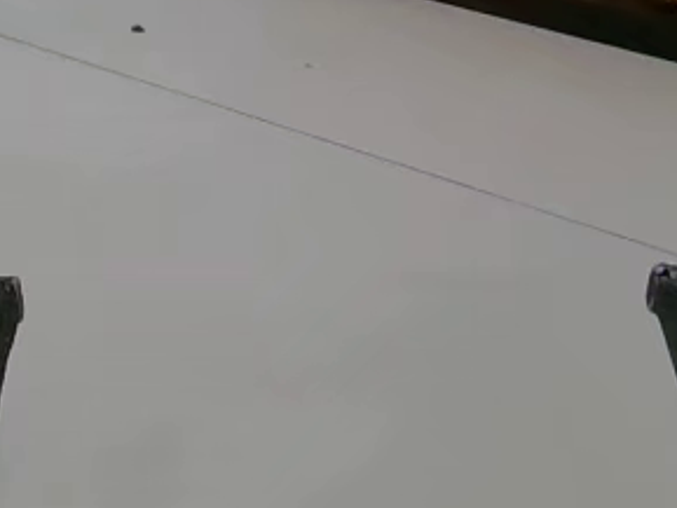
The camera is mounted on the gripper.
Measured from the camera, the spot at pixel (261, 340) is 22.5 centimeters away.
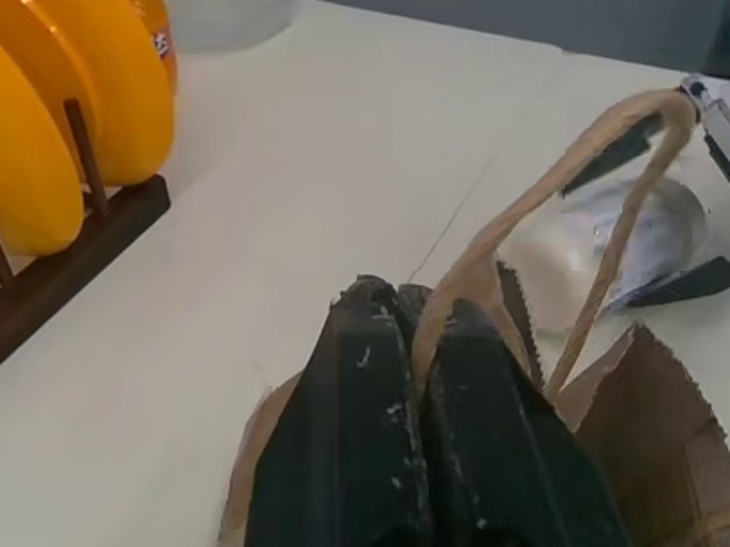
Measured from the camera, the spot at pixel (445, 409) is 6.6 centimeters away.
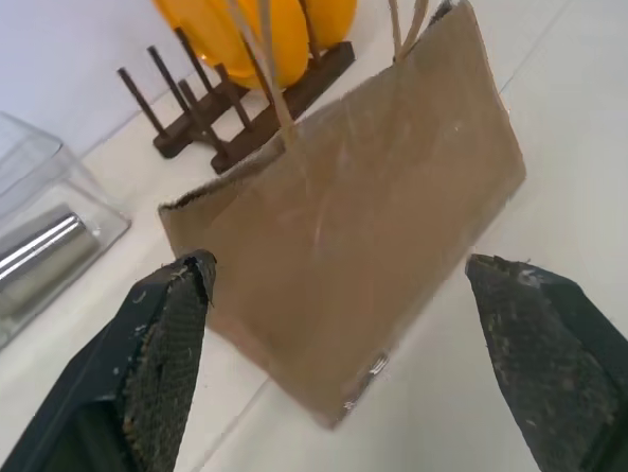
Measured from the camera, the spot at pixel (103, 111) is 49.0 centimeters away.
